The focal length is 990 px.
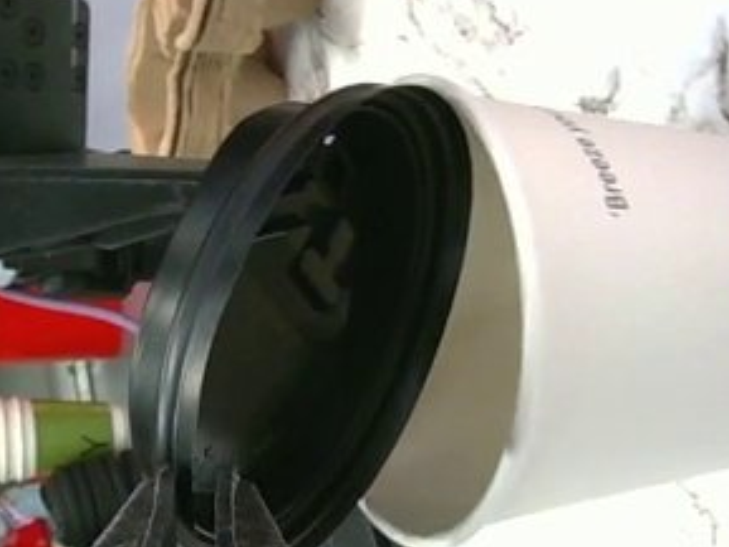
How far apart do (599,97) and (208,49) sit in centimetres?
23.6

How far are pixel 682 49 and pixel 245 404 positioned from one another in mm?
178

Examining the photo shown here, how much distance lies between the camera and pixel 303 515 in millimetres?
171

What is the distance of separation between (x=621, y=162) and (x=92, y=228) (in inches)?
3.87

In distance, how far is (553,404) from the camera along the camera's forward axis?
6.18 inches

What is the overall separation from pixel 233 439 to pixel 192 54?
377 mm

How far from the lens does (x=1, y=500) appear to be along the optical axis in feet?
7.56

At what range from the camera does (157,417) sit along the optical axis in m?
0.15

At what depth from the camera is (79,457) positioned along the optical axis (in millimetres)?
986

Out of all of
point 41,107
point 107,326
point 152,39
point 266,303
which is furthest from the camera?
point 107,326

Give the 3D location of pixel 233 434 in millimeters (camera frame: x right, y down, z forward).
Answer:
(-22, 27, 165)

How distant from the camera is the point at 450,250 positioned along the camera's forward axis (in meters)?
0.17

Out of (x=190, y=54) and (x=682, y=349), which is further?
(x=190, y=54)

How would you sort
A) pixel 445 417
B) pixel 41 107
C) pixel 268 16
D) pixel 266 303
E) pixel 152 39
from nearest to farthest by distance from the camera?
1. pixel 266 303
2. pixel 445 417
3. pixel 41 107
4. pixel 268 16
5. pixel 152 39

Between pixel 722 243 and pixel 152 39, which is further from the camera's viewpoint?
pixel 152 39

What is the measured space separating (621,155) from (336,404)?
0.07 m

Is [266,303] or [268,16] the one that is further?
[268,16]

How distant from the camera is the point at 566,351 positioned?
156 mm

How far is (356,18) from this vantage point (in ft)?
1.55

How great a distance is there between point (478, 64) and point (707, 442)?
0.728ft

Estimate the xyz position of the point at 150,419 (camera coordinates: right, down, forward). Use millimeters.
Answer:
(-34, 23, 152)

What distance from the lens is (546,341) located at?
0.15 metres

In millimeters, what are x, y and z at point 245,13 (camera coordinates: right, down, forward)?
(-57, -122, 477)
